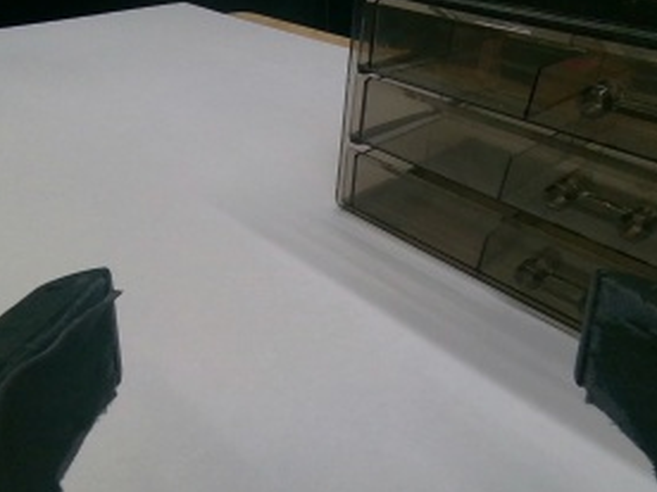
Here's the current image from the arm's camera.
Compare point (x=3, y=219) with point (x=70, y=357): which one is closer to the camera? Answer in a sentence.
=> Point (x=70, y=357) is in front.
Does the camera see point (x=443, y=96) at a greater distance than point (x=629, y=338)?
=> Yes
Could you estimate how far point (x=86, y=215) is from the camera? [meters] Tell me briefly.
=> Around 0.248 m.
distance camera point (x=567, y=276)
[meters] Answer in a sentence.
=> It's roughly 0.199 m from the lens.
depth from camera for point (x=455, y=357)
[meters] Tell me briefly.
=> Approximately 0.186 m.
